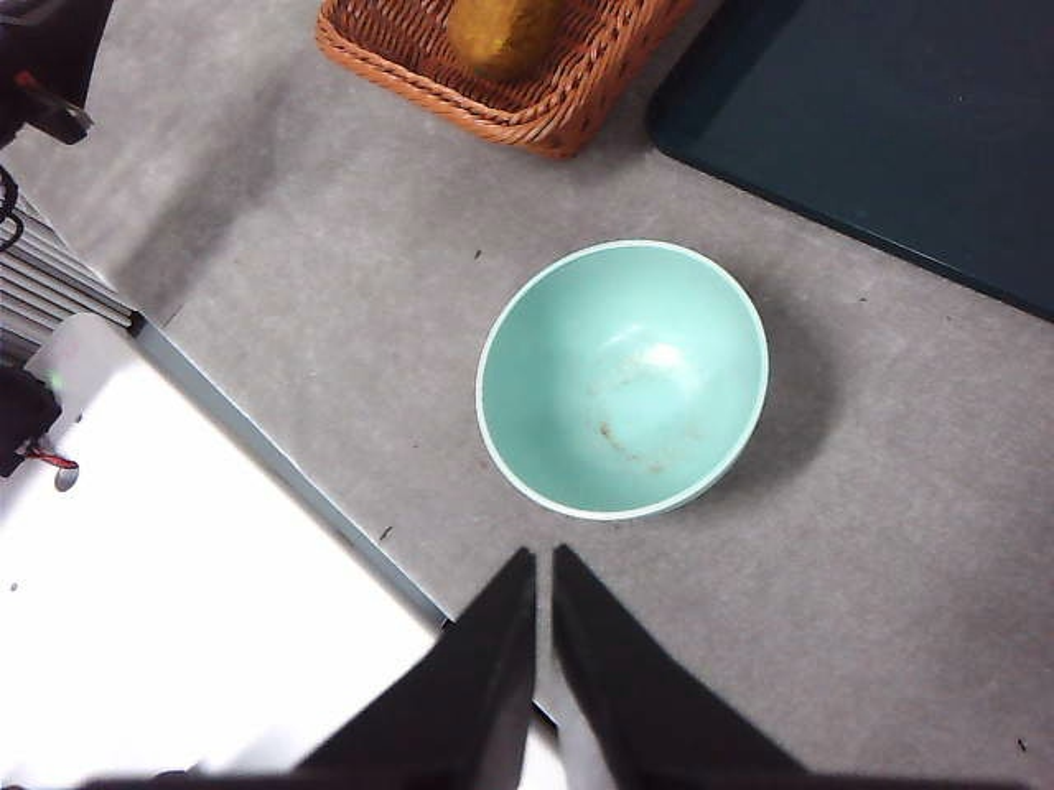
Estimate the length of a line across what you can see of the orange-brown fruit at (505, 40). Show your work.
Physical span ≈ 5.7 cm
Edges: (450, 40), (552, 40)
Apparent span = 552 − 450 = 102 px
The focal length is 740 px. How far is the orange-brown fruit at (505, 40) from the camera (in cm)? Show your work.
Distance = focal length × physical span ÷ apparent span = 740 × 5.7 ÷ 102 = 41.4 cm
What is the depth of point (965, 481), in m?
0.291
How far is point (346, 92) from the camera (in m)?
0.494
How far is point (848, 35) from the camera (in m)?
0.373
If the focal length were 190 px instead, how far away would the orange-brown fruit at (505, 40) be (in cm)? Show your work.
Distance = focal length × physical span ÷ apparent span = 190 × 5.7 ÷ 102 = 10.6 cm
